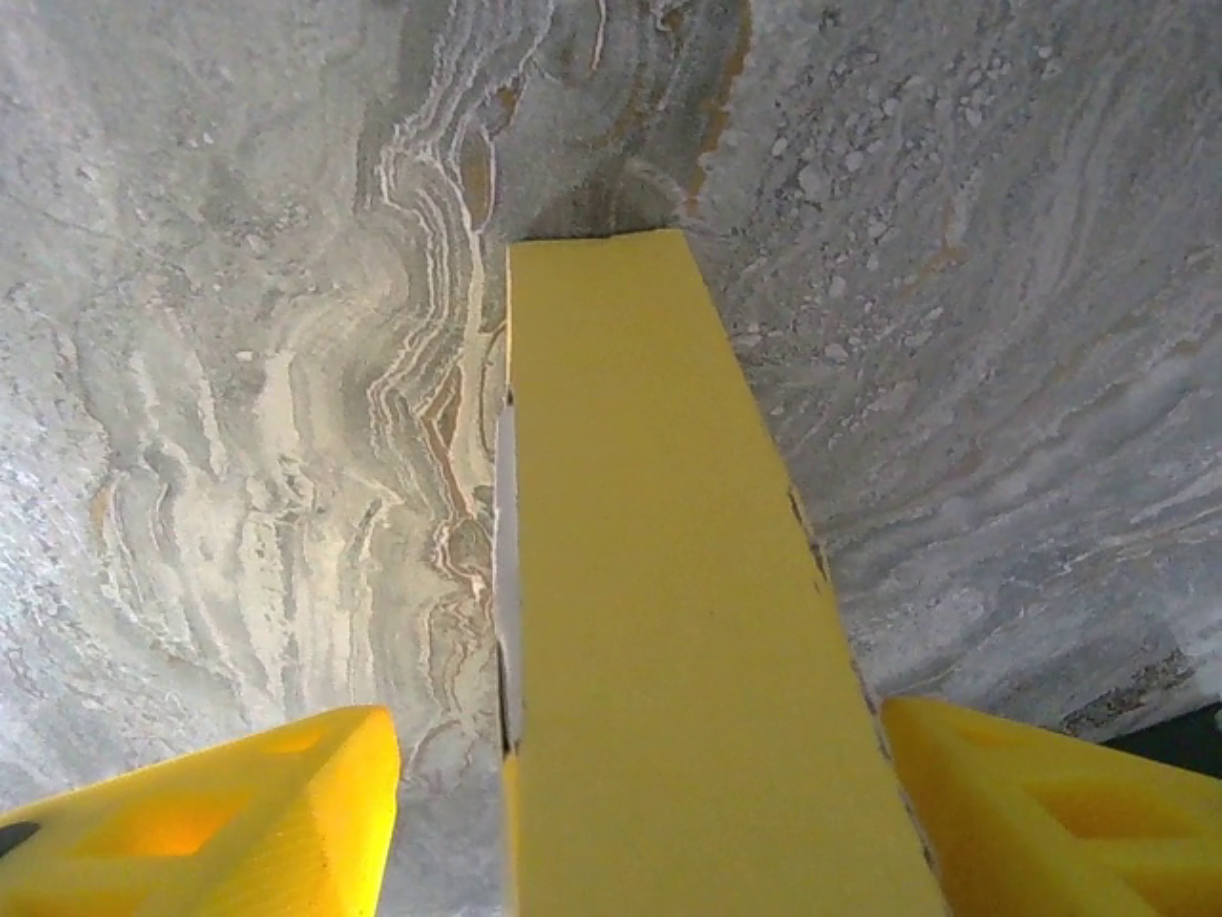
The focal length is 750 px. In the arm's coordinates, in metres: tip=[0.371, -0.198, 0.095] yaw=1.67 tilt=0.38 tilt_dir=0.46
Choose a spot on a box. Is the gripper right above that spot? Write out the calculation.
Box: pixel (657, 574)
Spot straight below the gripper: (574, 353)
Gap right in the image ≈ 0.004 m
Gap up in the image ≈ 0.029 m (as if seen from straight overhead; perspective puts the point's pixel below the landing spot)
Image right, in the arm's axes = (cos(yaw), sin(yaw)) = (cos(1.67), sin(1.67)) = (-0.099, 0.995)
Image up, in the arm's axes = (-sin(yaw), cos(yaw)) = (-0.995, -0.099)
Move = gap right × image right + gap up × image up = 0.004 × (-0.099, 0.995) + 0.029 × (-0.995, -0.099) = (-0.029, 0.001) m
New position = tip + move = (0.371, -0.198) + (-0.029, 0.001) = (0.342, -0.197) m
Length of the move = √((-0.029)² + 0.001²) = 0.029 m
Lined up (within 0.02 m)? 0.029 ≥ 0.02, so no
